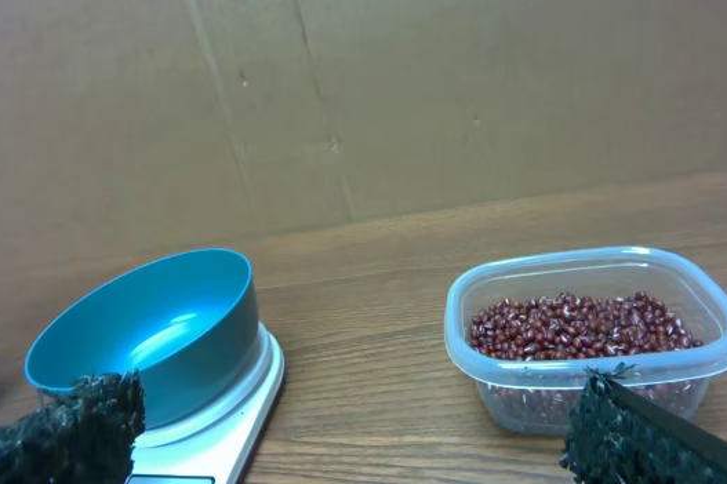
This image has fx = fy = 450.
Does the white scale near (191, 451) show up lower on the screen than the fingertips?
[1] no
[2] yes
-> 2
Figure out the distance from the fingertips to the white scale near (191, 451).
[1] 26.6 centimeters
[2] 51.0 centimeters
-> 1
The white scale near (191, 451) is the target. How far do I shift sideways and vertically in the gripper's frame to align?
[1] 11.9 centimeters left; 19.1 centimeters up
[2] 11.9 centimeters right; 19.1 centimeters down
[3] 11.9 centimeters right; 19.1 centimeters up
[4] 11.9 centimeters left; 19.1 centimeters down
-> 4
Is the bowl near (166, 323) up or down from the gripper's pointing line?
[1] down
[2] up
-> 1
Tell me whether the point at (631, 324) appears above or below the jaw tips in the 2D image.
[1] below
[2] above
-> 2
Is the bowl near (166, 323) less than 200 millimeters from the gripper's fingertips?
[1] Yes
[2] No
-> 2
